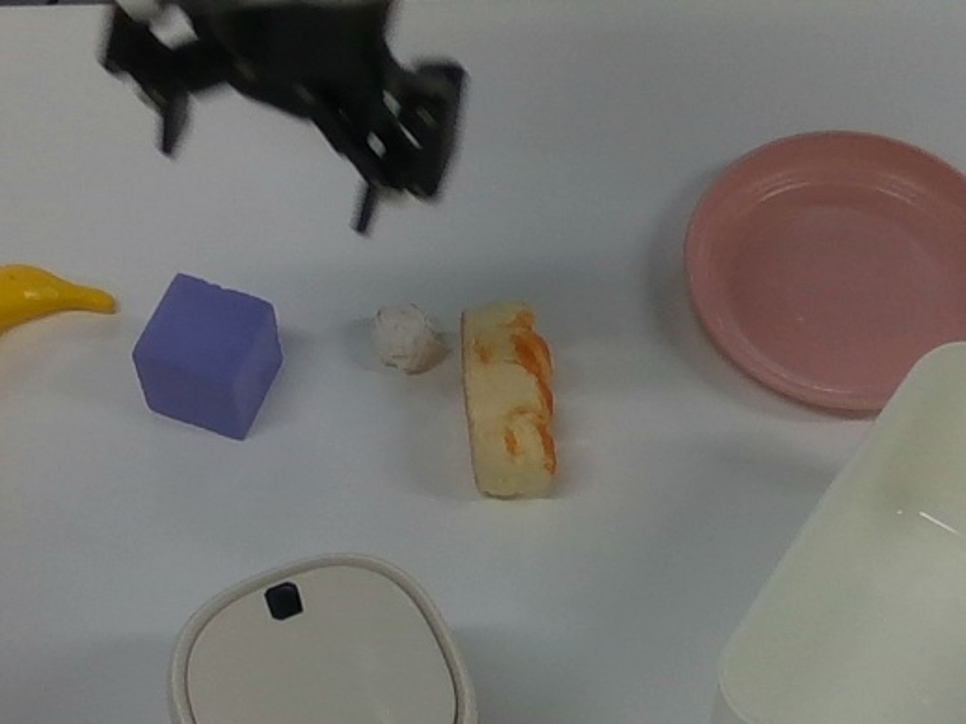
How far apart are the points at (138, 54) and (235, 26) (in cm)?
9.7
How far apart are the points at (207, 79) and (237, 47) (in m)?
0.057
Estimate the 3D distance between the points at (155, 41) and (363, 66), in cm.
10.7
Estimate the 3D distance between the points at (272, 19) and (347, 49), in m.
0.034
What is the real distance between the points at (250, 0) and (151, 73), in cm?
11.3
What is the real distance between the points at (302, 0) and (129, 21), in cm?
11.2
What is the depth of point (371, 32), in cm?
62.7
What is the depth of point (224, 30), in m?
0.618
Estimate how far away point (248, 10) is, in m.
0.601
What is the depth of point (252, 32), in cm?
61.0
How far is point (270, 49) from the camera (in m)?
0.615
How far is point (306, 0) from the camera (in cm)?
59.0
